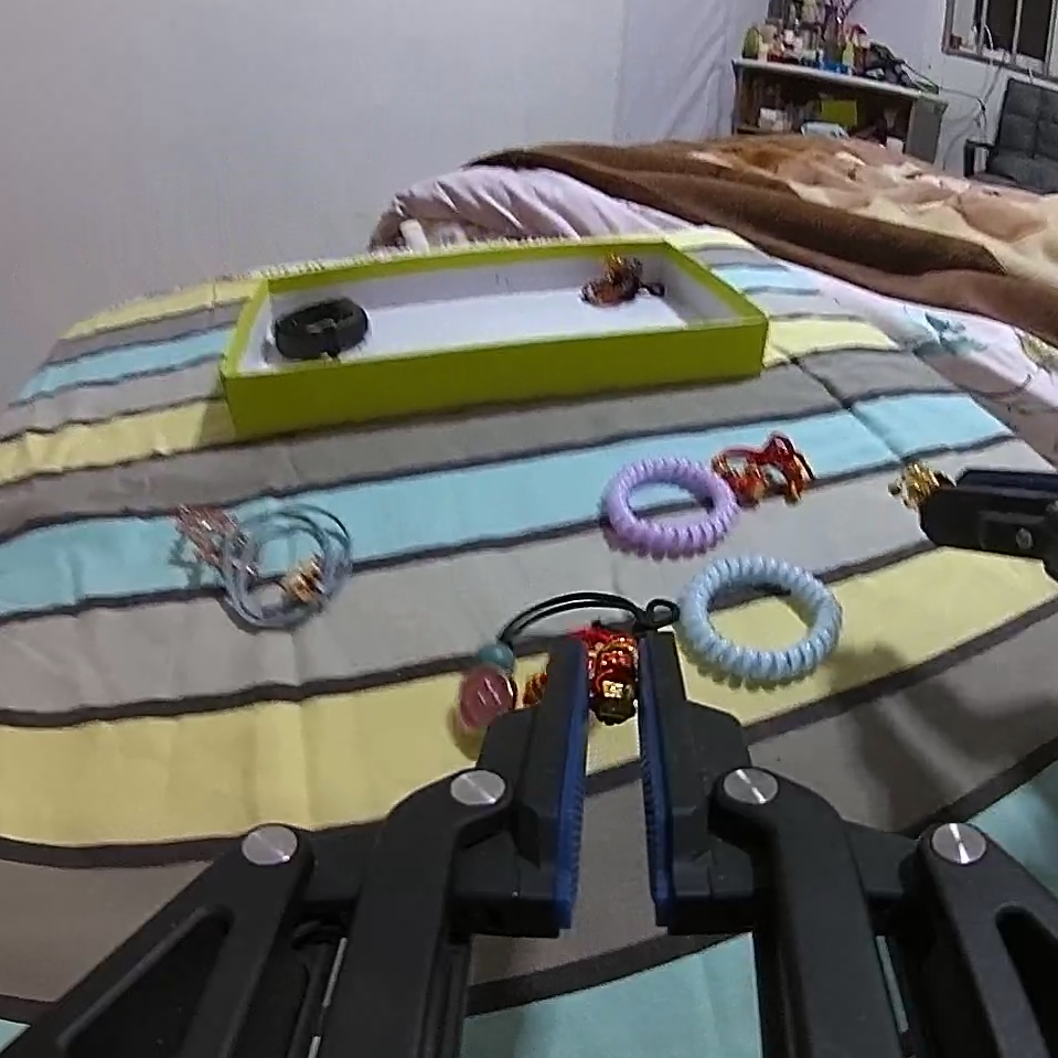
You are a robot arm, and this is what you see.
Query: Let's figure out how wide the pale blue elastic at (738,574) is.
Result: About 2.1 inches.
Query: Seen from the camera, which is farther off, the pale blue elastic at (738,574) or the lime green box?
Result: The lime green box.
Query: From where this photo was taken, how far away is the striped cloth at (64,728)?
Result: About 6.1 inches.
